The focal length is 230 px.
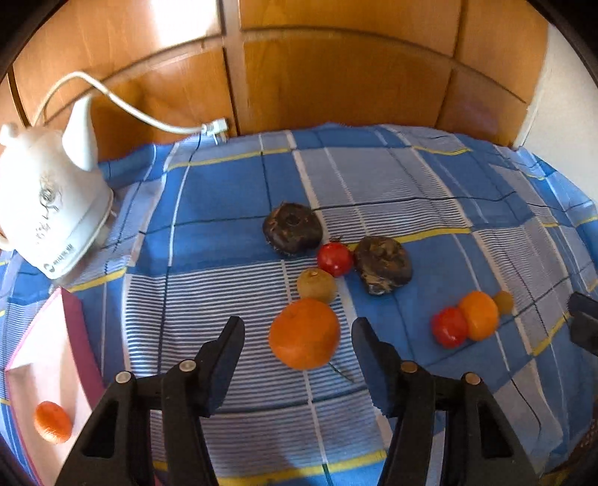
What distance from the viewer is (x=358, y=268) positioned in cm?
16.0

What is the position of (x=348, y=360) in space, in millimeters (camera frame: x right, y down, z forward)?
(33, 65, 137)

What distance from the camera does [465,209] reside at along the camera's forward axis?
0.712ft

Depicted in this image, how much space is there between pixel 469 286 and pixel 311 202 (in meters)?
0.17

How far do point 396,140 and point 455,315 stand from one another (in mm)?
271

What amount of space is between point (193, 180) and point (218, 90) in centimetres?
14.9

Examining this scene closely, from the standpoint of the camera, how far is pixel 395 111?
32.0 centimetres

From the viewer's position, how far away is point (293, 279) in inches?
6.70

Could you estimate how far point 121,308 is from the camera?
0.460 ft

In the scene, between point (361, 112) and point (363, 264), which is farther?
point (361, 112)

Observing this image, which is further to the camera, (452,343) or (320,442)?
(452,343)

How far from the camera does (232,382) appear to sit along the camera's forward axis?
126 mm

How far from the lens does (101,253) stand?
0.591 feet

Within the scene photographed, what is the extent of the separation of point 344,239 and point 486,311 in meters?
0.13

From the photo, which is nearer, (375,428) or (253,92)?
(375,428)

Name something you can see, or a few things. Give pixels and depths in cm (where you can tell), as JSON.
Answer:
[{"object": "pink-rimmed tray", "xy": [70, 317]}, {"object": "white kettle", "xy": [48, 209]}, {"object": "large orange", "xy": [305, 333], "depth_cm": 11.6}, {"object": "brown fruit", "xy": [316, 285], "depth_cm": 14.6}, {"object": "red tomato", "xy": [335, 258], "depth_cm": 15.9}]

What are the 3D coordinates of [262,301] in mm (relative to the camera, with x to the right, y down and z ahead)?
(-24, 29, 160)

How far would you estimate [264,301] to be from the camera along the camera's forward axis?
0.16 metres
